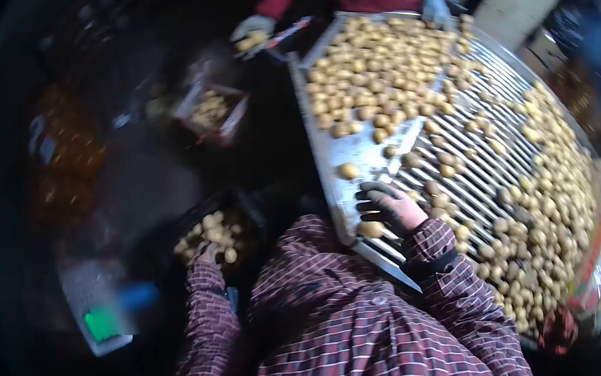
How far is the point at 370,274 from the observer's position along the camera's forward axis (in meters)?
0.431

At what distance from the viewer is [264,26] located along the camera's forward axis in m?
0.612

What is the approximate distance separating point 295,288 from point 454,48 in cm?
91.8

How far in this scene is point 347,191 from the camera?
56.0 centimetres

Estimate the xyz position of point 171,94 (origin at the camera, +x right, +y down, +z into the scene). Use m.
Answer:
(-0.939, -0.634, 1.378)

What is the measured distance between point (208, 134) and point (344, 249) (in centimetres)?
70.9

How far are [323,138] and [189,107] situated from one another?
0.657 m

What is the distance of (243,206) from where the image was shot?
71.0 cm

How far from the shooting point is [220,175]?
1.199 metres

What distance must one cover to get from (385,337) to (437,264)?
0.195 meters

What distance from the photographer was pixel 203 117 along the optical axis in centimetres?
91.3

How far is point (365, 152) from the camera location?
1.944ft

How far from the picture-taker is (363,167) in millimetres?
586

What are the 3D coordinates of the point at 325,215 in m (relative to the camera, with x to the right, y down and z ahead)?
(0.060, 0.066, 0.549)

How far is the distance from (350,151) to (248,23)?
20.49 inches

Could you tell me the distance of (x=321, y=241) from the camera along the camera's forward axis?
1.740 feet

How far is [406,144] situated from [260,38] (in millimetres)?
558

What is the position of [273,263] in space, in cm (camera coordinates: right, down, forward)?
(-6.2, 17.2, 51.1)
